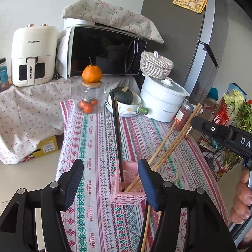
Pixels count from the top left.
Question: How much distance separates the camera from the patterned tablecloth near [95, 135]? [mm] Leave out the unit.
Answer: 405

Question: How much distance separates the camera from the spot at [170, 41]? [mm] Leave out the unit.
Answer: 638

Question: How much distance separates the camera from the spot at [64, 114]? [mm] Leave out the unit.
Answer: 551

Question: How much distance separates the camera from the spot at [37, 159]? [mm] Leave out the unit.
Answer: 547

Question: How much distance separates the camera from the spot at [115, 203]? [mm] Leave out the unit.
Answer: 241

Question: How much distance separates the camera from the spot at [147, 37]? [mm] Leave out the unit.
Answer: 548

